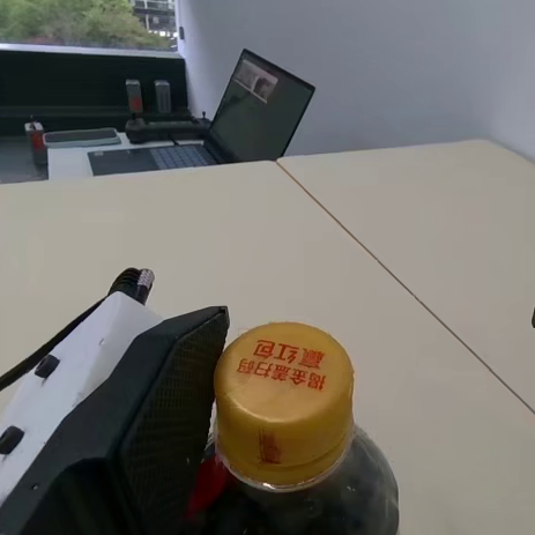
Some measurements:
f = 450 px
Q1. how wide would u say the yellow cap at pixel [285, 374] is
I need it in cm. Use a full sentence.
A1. From the image, the width of the yellow cap at pixel [285, 374] is estimated at 2.5 cm.

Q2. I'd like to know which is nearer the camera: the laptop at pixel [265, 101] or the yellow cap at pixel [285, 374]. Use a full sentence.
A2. In the comparison between the laptop at pixel [265, 101] and the yellow cap at pixel [285, 374], the closer to the camera is the yellow cap.

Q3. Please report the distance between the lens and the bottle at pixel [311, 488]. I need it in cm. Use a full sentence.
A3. Relative to the camera, the bottle at pixel [311, 488] sits at a depth of 9.2 cm.

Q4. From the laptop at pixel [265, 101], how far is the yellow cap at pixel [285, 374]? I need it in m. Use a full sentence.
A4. From the laptop at pixel [265, 101] to the yellow cap at pixel [285, 374] it is 0.920 m.

